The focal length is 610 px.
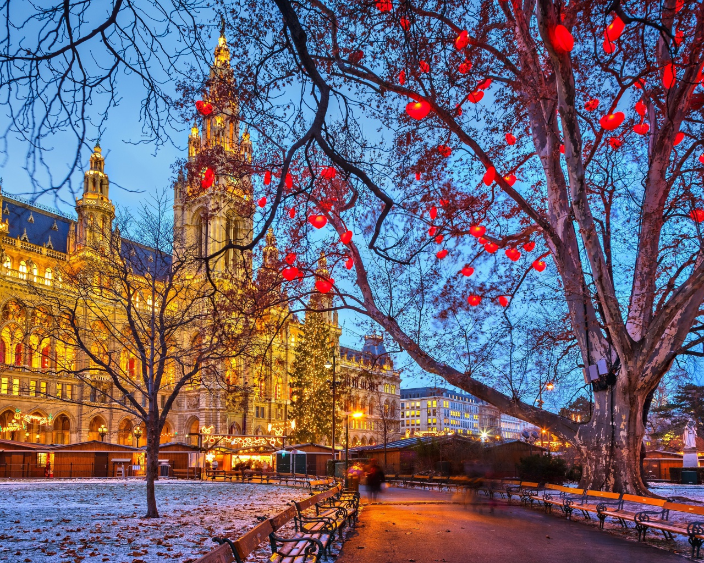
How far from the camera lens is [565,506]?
14484mm

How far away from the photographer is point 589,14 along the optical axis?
492 inches

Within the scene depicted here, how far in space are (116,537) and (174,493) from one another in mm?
12084

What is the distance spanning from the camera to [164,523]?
1239 cm

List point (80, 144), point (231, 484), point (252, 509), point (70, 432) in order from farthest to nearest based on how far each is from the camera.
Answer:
1. point (70, 432)
2. point (231, 484)
3. point (252, 509)
4. point (80, 144)

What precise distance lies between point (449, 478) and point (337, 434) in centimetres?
4210

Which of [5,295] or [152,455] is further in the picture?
[5,295]

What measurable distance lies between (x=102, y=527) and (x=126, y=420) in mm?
52653

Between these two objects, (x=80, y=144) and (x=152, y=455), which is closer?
(x=80, y=144)

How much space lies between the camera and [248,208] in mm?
18766

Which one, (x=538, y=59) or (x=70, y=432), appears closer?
(x=538, y=59)

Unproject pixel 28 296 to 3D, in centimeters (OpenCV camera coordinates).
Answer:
(-3010, 141, 5659)

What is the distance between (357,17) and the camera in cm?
758

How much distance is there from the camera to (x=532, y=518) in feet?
49.8

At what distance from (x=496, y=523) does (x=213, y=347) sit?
25.1 ft

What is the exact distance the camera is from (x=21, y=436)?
51031 millimetres

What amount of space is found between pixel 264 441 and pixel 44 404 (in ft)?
66.8

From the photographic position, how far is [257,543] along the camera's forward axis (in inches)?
252

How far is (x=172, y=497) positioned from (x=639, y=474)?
551 inches

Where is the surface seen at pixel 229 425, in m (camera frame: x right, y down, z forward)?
(-14.08, 16.53, 69.69)

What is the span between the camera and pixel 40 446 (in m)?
35.8

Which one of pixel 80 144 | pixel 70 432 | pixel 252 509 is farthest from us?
pixel 70 432

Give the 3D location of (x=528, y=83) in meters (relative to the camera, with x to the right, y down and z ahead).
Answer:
(4.11, -4.60, 14.16)
